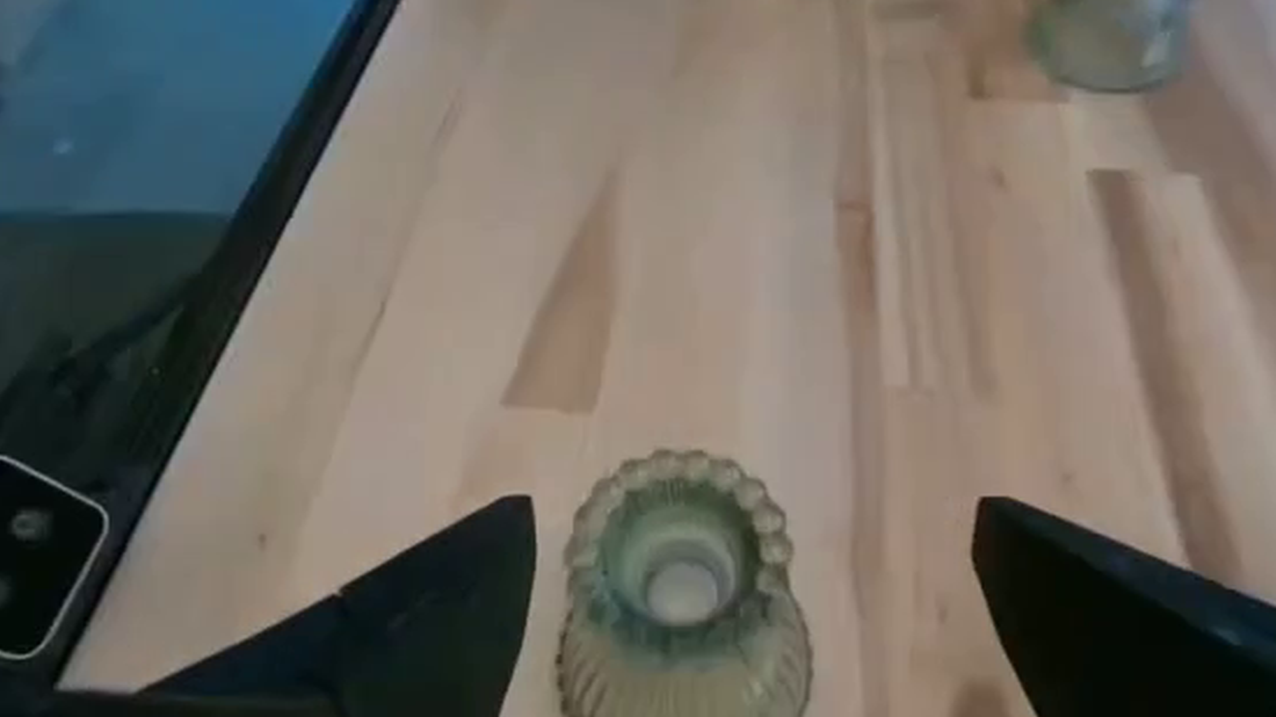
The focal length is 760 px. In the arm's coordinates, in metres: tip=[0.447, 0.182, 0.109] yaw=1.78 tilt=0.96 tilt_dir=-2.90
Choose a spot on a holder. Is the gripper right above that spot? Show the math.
Holder: pixel (683, 616)
Where the gripper would land: (763, 582)
Offset right in the image: about -0.013 m
Offset up in the image: about -0.005 m
Image right, in the arm's axes = (cos(yaw), sin(yaw)) = (cos(1.78), sin(1.78)) = (-0.208, 0.978)
Image up, in the arm's axes = (-sin(yaw), cos(yaw)) = (-0.978, -0.208)
Move = offset right * image right + offset up * image up = -0.013 * (-0.208, 0.978) + (-0.005) * (-0.978, -0.208) = (0.008, -0.012) m
Target = tip + move = (0.447, 0.182) + (0.008, -0.012) = (0.455, 0.170) m
Distance to move = sqrt(0.008^2 + (-0.012)^2) = 0.014 m
Lined up (within 0.02 m)? 0.014 < 0.02, so yes
